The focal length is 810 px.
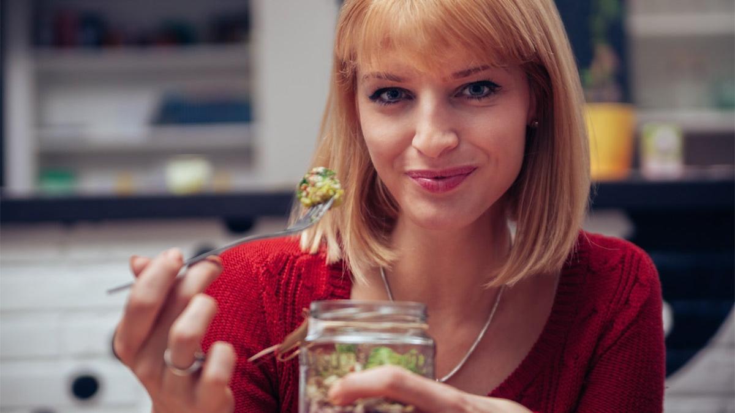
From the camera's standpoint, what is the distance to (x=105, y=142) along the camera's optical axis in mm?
4672

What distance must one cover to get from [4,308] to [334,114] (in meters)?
1.01

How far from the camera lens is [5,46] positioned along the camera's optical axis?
4.58 m

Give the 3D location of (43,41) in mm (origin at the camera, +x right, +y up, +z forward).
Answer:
(-1876, 953, 4672)

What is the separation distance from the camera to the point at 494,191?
38.6 inches

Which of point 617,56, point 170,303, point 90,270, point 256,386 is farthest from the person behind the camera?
point 617,56

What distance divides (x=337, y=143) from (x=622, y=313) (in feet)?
1.55

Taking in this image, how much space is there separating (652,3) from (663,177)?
8.34 ft

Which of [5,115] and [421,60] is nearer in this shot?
[421,60]

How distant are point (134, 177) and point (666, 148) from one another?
3.23 m

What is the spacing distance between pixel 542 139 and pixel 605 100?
1453mm

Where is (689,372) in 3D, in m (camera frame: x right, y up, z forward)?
(0.69, -0.36, 1.72)

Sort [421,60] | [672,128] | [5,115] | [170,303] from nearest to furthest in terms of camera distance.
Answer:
[170,303], [421,60], [672,128], [5,115]

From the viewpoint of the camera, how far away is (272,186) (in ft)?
13.2

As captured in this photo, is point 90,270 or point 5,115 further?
point 5,115

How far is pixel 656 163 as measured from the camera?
2.60m

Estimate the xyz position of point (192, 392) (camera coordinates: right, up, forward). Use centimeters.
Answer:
(-14, -15, 66)

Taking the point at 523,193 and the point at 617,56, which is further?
the point at 617,56

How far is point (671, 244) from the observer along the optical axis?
1788 millimetres

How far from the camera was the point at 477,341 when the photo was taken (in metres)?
1.15

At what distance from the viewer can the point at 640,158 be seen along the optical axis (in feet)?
12.9

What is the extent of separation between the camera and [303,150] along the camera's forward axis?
13.5ft

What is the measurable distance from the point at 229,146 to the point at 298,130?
0.78 metres
